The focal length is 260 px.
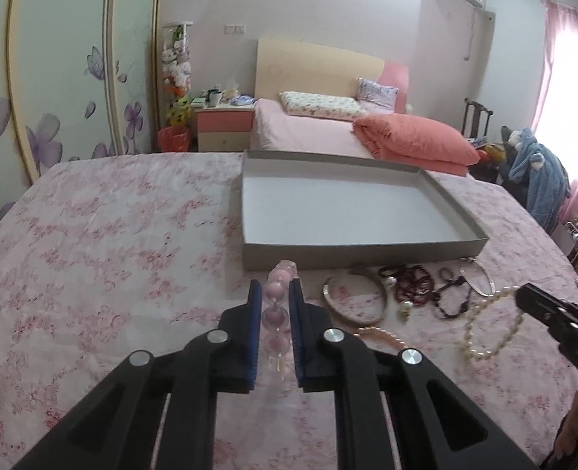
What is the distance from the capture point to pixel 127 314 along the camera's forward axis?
17.7cm

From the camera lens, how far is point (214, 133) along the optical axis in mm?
1826

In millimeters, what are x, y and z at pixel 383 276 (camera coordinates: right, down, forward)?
(98, 43, 248)

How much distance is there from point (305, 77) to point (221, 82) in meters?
0.733

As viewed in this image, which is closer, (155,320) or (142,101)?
(155,320)

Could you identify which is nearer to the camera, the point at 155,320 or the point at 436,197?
the point at 155,320

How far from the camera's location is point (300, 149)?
4.083 feet

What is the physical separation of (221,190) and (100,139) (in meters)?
1.255

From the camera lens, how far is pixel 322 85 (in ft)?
6.419

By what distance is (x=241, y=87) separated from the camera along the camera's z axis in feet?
6.295

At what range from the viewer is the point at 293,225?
0.294 meters

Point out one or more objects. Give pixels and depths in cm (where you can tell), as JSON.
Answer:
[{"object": "pink bead bracelet", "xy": [276, 320]}, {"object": "pearl strand", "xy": [488, 328]}, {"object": "floral bedspread", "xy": [89, 266], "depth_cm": 20.3}]

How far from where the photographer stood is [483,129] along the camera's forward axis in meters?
2.050

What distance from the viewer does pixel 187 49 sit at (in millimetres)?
1481

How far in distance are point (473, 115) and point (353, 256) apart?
2810 mm

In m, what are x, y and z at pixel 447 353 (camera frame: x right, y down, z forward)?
(0.148, 0.110, 0.184)

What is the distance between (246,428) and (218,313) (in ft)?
0.317

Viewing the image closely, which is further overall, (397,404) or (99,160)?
(99,160)
